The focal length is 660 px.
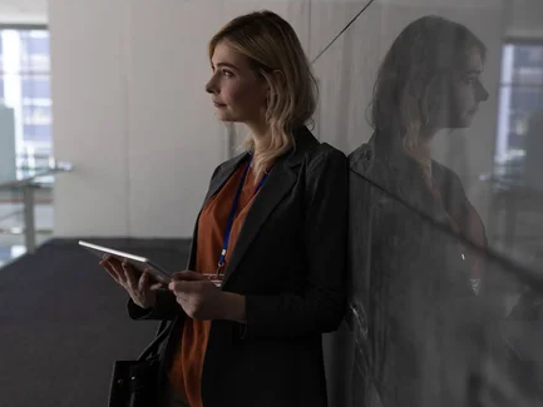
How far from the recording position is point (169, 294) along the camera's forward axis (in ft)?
5.50

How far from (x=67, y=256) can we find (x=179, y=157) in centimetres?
171

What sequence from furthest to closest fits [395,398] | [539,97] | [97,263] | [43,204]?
[43,204]
[97,263]
[395,398]
[539,97]

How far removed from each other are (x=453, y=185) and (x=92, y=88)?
7.36 m

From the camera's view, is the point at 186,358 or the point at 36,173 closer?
the point at 186,358

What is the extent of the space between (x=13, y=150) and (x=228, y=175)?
7330 mm

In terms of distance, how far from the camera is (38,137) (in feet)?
40.5

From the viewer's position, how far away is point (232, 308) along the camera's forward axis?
53.7 inches

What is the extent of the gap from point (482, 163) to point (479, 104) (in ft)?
0.20

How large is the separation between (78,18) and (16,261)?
9.31 feet

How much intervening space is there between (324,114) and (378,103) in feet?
3.69

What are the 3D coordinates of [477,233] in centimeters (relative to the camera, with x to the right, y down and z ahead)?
(21, 3, 67)

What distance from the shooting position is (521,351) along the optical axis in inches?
21.5

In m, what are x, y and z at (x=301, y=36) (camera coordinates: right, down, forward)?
(0.15, -0.85, 3.37)

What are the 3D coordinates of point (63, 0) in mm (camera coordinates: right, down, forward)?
(-2345, -2289, 7528)

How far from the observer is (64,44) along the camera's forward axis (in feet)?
25.1

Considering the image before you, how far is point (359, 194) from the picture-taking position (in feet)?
4.53

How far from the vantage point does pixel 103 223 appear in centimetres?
780

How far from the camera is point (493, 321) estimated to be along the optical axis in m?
0.62

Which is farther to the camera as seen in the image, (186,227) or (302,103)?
(186,227)

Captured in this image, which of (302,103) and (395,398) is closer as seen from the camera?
(395,398)

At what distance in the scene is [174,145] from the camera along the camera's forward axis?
25.0ft

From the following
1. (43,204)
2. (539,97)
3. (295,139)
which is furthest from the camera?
(43,204)
